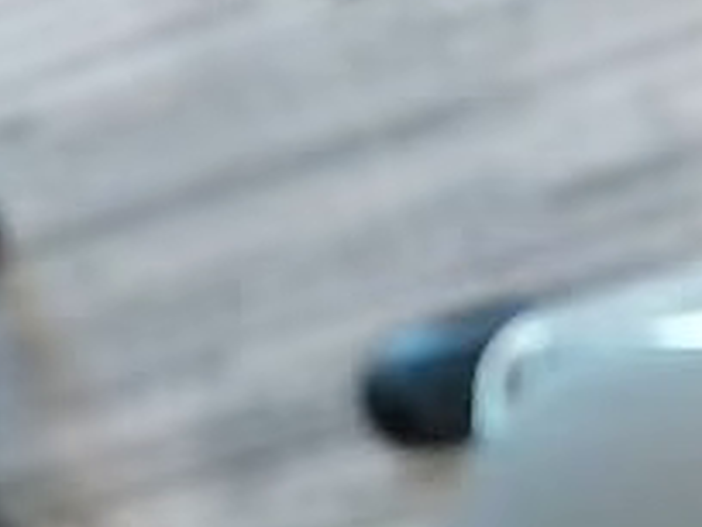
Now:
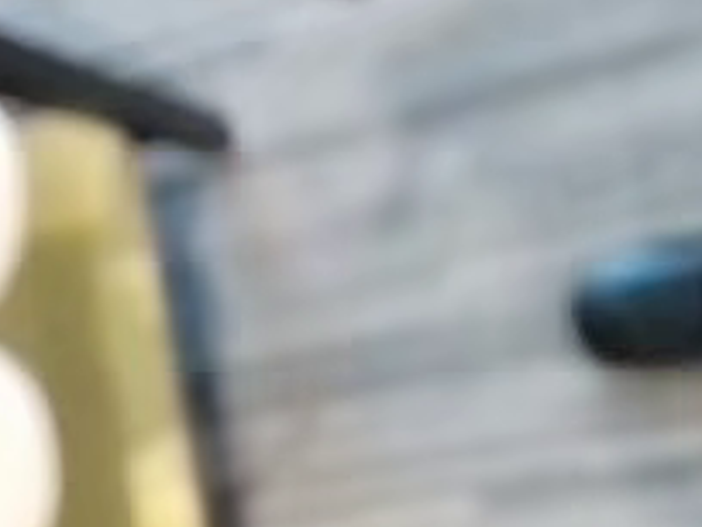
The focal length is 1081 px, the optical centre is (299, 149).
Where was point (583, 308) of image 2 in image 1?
[372, 388]
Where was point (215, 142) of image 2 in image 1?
out of view
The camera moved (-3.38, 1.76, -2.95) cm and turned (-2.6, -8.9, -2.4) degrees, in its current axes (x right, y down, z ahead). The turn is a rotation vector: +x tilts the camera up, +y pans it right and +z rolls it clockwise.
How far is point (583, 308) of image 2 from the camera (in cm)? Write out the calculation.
Same point in image 1: (372, 388)
Lens distortion: small
With the camera's turn undone = (372, 388) rotated by (2.6, 8.9, 2.4) degrees = (533, 348)
Parallax in x = 533 − 583 = -50 px
Pixels from centre = 533 − 299 = 234 px
Depth = (focal length × move right − pixels from centre × move ahead) / parallax = (1081 × (-3.38) − 234 × (-2.95)) / (-50) = (-3653.78 − (-690.3)) / (-50) = -2963.48 / (-50) = 59.3 cm
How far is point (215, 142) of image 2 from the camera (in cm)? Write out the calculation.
Same point in image 1: out of view, so can't triangulate
Depth ≈ 67.5 cm
